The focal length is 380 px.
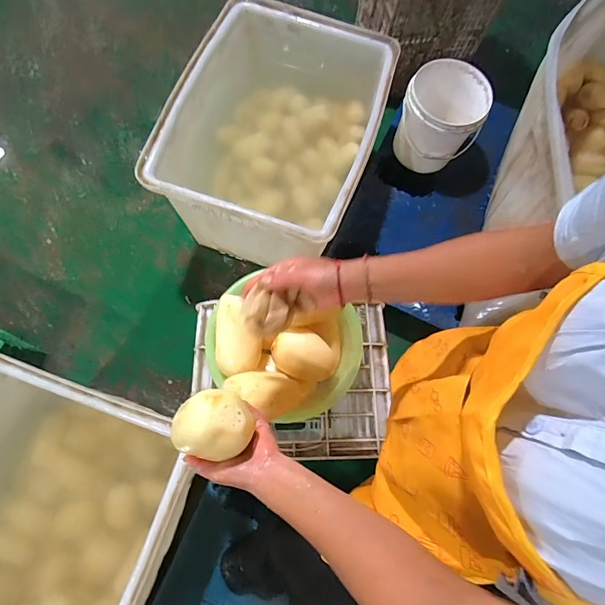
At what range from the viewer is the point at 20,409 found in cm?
96.0

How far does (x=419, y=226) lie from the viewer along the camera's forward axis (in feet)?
4.65

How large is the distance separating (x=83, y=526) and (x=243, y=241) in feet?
3.08

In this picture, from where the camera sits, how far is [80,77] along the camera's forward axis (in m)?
1.73

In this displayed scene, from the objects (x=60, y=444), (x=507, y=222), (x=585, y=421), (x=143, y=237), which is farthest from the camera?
(x=143, y=237)

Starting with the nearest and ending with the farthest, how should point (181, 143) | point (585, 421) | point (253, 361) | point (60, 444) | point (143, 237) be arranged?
point (585, 421), point (253, 361), point (60, 444), point (181, 143), point (143, 237)

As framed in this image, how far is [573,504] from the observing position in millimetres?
202

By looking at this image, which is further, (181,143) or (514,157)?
(181,143)

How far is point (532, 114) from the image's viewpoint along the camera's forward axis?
0.88 meters

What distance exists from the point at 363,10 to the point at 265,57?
1.938 feet

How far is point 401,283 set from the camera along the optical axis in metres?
0.43

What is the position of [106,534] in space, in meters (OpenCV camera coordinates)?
(-0.530, 0.629, 1.018)

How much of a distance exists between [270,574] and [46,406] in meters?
0.75

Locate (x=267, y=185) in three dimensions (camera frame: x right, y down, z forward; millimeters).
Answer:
(-132, -436, 1402)

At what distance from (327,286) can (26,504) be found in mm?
1124

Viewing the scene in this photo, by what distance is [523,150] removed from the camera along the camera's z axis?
91.7 centimetres

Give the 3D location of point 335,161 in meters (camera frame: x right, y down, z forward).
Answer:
(0.118, -0.498, 1.329)

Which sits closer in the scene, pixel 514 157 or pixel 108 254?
pixel 514 157

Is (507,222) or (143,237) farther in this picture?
(143,237)

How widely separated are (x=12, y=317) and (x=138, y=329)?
48.2 cm

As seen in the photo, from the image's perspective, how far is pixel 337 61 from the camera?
1.37 meters

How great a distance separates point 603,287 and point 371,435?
55.7 cm

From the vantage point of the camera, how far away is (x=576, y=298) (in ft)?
0.80
